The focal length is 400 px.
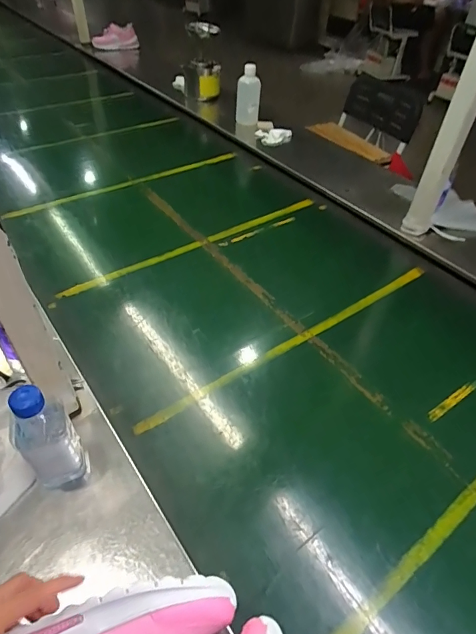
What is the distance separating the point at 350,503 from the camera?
0.550 metres

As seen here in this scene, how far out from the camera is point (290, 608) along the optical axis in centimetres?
46.4

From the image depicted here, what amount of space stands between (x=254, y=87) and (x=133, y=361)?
97.4 cm

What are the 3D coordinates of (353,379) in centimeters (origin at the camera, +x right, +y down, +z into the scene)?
(19.4, 10.5, 68.3)

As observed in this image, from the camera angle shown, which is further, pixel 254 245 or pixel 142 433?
pixel 254 245

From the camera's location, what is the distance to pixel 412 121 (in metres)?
1.453

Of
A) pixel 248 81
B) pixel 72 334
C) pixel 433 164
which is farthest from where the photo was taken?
pixel 248 81

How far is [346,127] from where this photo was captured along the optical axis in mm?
1671

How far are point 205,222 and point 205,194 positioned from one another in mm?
113

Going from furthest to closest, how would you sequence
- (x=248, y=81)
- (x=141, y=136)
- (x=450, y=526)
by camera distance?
(x=141, y=136) > (x=248, y=81) > (x=450, y=526)

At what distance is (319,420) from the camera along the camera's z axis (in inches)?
24.63

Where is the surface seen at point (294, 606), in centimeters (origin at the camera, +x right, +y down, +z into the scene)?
(6.4, 33.0, 46.6)

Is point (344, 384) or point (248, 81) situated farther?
point (248, 81)

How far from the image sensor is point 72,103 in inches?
59.79

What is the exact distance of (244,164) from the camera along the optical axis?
1257 mm

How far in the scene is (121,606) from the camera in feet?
1.172

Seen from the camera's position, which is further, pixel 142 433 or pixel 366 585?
pixel 142 433

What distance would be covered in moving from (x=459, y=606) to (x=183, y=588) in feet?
1.116

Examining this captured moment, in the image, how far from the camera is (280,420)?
62.4 cm

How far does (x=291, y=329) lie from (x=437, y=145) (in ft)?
1.564

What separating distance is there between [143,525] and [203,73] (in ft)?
4.648

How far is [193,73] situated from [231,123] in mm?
205

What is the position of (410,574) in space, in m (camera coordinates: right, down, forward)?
(0.208, 0.310, 0.491)
